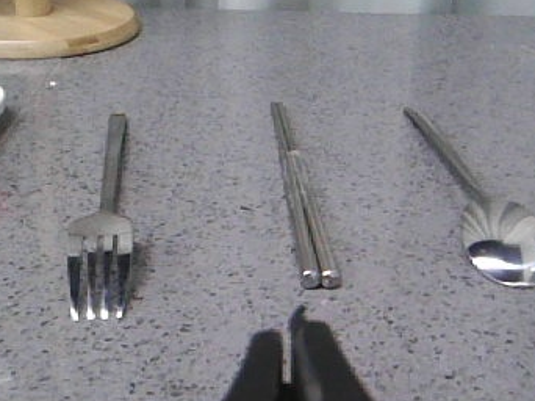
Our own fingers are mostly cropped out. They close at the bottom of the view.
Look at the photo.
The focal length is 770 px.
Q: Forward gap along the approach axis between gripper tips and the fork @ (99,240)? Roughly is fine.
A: 16 cm
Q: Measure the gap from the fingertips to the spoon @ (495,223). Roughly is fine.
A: 22 cm
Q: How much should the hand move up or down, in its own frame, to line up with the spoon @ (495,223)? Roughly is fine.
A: down by 6 cm
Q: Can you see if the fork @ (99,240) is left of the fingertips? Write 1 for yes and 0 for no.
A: 1
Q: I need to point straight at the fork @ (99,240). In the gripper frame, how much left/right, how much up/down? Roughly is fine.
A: left by 7 cm / down by 5 cm
